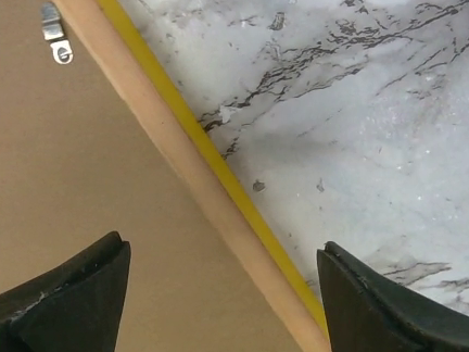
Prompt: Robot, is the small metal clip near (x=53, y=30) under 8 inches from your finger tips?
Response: yep

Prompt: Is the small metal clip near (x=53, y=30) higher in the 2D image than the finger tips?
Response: yep

